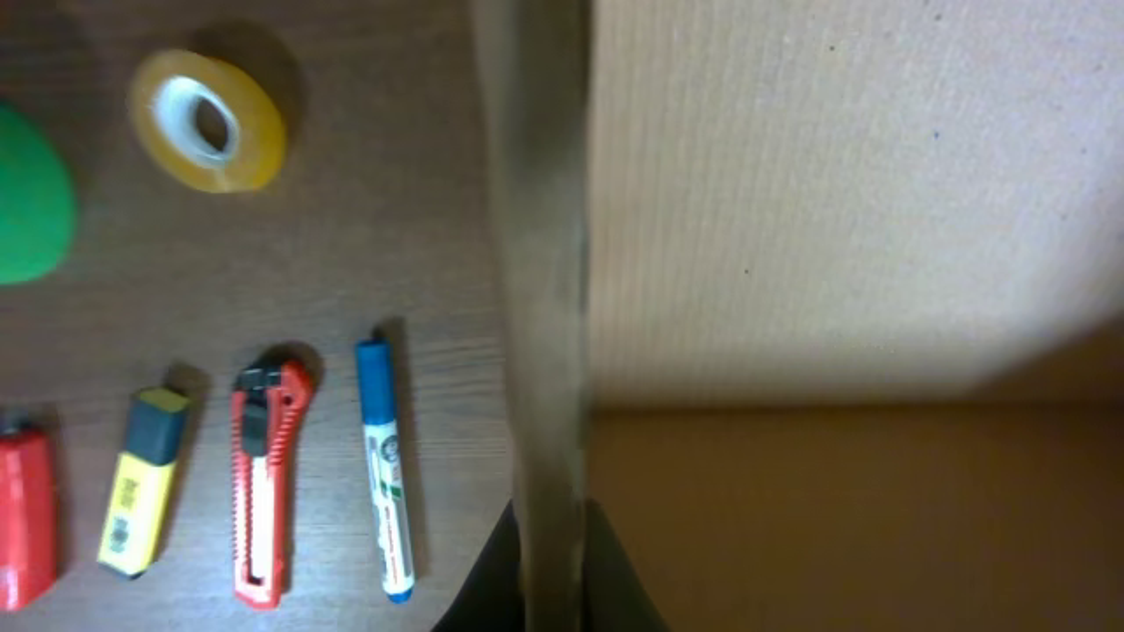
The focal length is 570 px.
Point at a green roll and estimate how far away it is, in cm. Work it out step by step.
Pixel: (37, 192)
Edges: (37, 132), (37, 276)
Size in pixels = 276 - 132 = 144 px
Real size ≈ 6.6 cm
Depth = focal length · real size / size in pixels = 570 · 6.6 / 144 = 26.1 cm
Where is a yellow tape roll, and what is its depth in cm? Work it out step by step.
Pixel: (181, 79)
Edges: (179, 178), (235, 67)
Size in pixels = √((235 - 179)² + (178 - 67)²) = 124 px
Real size ≈ 5.3 cm
Depth = focal length · real size / size in pixels = 570 · 5.3 / 124 = 24.4 cm
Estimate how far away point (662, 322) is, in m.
0.23
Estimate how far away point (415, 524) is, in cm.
29.2
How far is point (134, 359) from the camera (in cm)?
28.6
